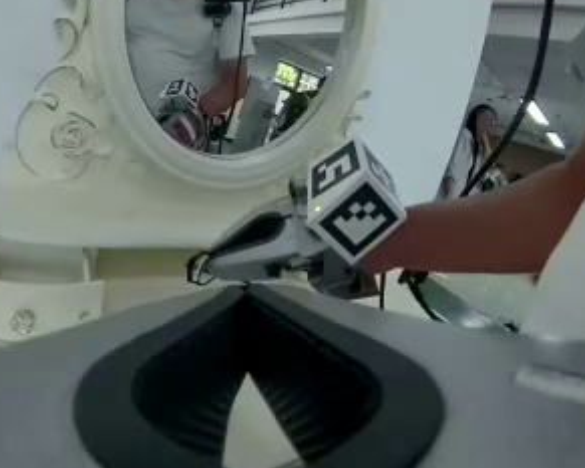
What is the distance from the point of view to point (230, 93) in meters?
0.507

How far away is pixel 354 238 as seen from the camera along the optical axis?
274 mm

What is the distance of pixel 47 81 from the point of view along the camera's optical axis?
0.963 ft

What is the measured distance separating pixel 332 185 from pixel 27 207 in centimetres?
39.4

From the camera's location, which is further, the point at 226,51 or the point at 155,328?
the point at 226,51

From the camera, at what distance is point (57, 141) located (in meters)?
0.339

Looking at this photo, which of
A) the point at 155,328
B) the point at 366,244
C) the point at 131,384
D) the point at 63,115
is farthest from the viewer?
the point at 63,115

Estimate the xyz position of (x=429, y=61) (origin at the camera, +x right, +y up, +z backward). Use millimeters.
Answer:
(397, 447, -730)

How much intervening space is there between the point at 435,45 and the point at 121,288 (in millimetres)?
938

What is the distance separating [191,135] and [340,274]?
0.359 m

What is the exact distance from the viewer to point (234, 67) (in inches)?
19.23

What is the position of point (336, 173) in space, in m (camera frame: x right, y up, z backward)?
(0.040, 0.053, -0.271)

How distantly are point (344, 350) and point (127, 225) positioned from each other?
0.416 m

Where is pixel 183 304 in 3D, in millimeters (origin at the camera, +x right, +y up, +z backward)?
(-35, -24, -98)

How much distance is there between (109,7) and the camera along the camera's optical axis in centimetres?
27.6

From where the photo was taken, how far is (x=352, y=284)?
1.103ft

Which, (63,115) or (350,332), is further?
(63,115)

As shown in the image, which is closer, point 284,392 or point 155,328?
point 155,328

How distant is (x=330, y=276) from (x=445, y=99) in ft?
2.788

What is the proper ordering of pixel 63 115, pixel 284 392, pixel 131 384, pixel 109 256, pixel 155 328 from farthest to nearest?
pixel 109 256 > pixel 63 115 > pixel 284 392 > pixel 155 328 > pixel 131 384

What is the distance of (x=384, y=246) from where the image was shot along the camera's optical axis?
0.973ft

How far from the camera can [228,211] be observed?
565 millimetres

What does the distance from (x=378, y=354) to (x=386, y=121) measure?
750mm
